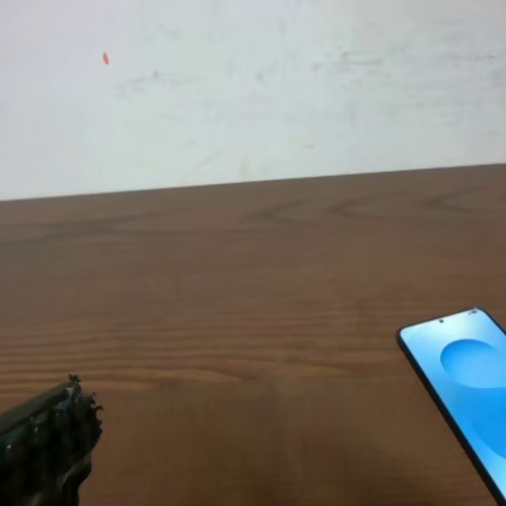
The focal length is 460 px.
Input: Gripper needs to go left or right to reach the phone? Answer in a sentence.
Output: Relative to the gripper, the phone is on the right.
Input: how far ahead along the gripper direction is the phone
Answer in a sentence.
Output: In the pointing direction, the distance still to close between the jaws and the phone is 16.6 centimetres.
